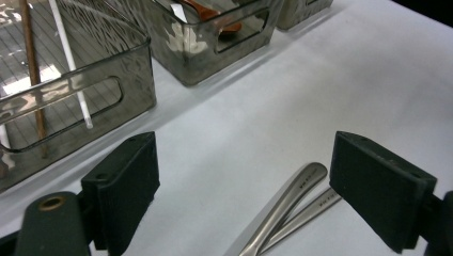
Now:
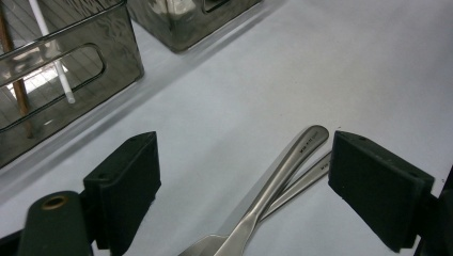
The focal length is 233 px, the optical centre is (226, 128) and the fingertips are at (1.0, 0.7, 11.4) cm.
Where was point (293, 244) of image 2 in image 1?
out of view
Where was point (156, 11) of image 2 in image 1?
[172, 48]
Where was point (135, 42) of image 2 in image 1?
[152, 76]
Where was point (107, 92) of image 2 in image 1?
[120, 119]
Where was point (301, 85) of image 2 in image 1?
[302, 124]
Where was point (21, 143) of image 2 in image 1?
[35, 163]
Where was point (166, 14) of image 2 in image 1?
[181, 52]
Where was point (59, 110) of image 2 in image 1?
[74, 134]
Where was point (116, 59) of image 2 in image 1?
[133, 90]
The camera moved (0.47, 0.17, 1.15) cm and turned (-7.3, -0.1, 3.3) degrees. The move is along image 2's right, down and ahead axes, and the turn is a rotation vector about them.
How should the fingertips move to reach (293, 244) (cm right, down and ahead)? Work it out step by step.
In image 1: out of view, so can't triangulate
Depth by eye ≈ 16.6 cm
Right of the camera = (x − centre x) × depth / focal length = (293 − 226) × 16.6 / 233 = 4.8 cm
Down from the camera = (y − centre y) × depth / focal length = (244 − 128) × 16.6 / 233 = 8.3 cm
Offset = (right, down, depth) − fingertips = (4.8, 8.3, 16.6) − (1.0, 0.7, 11.4) = (3.8, 7.6, 5.2) cm
Between the fingers? no
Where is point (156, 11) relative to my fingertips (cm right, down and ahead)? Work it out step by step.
In image 1: (172, 48)
Lens distortion: small
With the camera's turn undone = (172, 48) rotated by (7.3, 0.1, -3.3) degrees = (164, 17)
Parallax in x = 164 − 156 = 8 px, too small to triangulate
Depth by eye ≈ 20.7 cm
Right of the camera = (x − centre x) × depth / focal length = (156 − 226) × 20.7 / 233 = -6.2 cm
Down from the camera = (y − centre y) × depth / focal length = (11 − 128) × 20.7 / 233 = -10.4 cm
Offset = (right, down, depth) − fingertips = (-6.2, -10.4, 20.7) − (1.0, 0.7, 11.4) = (-7.2, -11.1, 9.3) cm
Between the fingers? no
